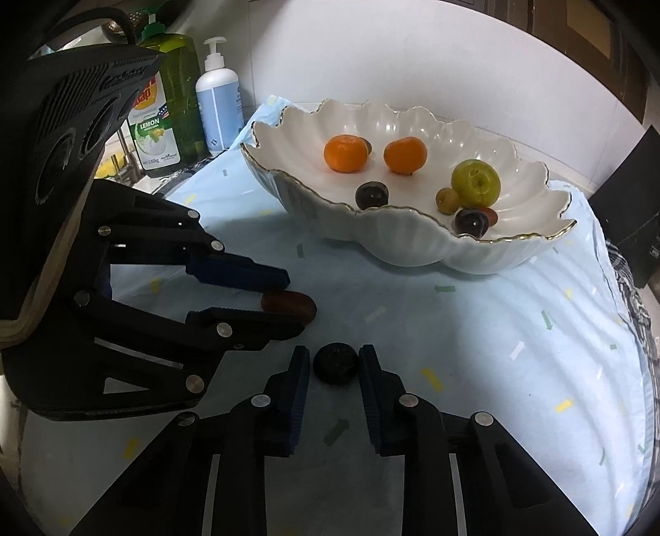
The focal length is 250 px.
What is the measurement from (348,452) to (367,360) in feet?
0.150

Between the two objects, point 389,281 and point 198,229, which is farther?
point 389,281

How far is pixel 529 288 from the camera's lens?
15.7 centimetres

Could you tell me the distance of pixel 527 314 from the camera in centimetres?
14.2

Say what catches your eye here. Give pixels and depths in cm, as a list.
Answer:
- dark round fruit (335, 364): 11.7 cm
- green dish soap bottle (164, 103): 20.8 cm
- white pump bottle (218, 98): 23.8 cm

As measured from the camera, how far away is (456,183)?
0.195 metres

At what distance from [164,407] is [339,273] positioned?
12.7 centimetres

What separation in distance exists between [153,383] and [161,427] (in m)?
0.063

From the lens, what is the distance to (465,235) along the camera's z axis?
0.100m

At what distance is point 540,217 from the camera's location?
5.79 inches

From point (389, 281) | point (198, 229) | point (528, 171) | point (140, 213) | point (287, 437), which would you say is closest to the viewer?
point (287, 437)

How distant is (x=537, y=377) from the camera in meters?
0.113

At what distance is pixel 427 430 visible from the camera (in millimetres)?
63

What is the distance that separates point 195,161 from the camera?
0.299 meters

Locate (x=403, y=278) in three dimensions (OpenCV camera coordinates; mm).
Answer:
(46, -4, 163)

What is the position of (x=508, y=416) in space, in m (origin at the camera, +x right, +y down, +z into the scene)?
(0.096, 0.073, 0.101)

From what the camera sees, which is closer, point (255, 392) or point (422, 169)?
point (255, 392)
